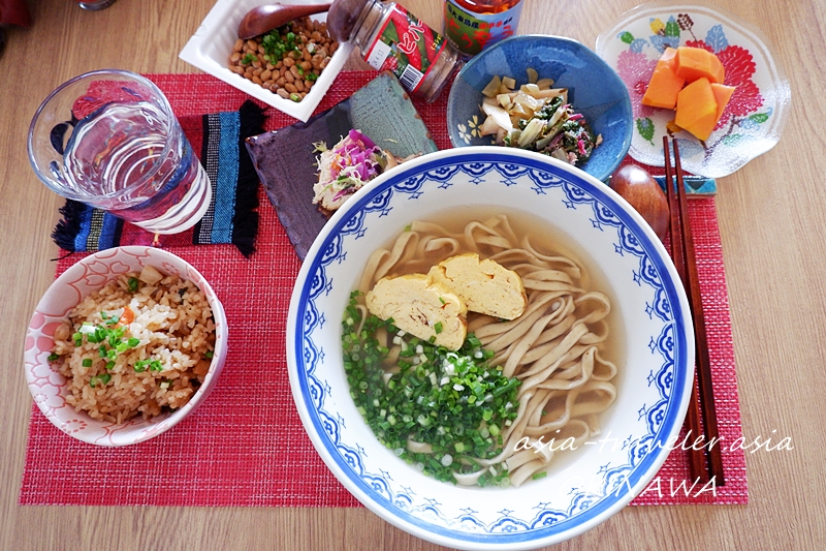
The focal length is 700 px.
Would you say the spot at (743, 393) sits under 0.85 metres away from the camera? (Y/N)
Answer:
Y.
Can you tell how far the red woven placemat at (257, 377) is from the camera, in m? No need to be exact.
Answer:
0.45
